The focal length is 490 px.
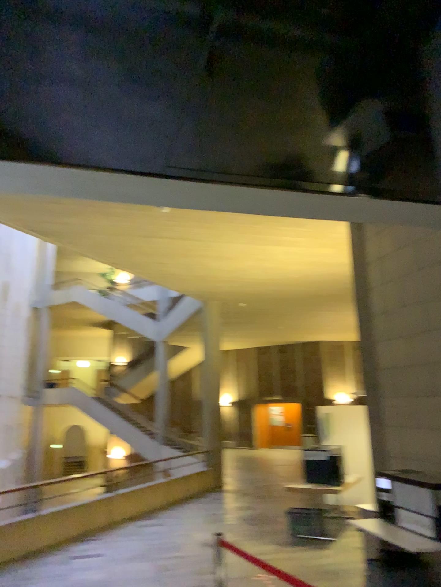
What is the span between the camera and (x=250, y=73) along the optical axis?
1.54 meters

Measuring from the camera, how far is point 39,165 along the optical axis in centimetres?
208

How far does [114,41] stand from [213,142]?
0.65 meters

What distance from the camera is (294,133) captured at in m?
1.86

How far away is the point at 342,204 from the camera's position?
2516 millimetres

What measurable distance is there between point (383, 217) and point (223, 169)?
0.93 meters

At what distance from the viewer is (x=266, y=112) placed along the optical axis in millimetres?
1729

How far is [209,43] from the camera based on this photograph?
56.1 inches

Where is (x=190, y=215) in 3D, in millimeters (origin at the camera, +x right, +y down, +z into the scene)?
(-153, -381, 2592)

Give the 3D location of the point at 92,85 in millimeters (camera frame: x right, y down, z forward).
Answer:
(-406, -645, 1552)

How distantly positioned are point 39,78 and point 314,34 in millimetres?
841

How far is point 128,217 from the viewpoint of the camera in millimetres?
2578

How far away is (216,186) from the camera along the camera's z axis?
2.33m

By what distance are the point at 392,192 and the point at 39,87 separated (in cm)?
172

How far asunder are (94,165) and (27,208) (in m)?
0.60

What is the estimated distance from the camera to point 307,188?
237 centimetres

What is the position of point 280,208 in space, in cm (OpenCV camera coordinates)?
(31, -41, 252)
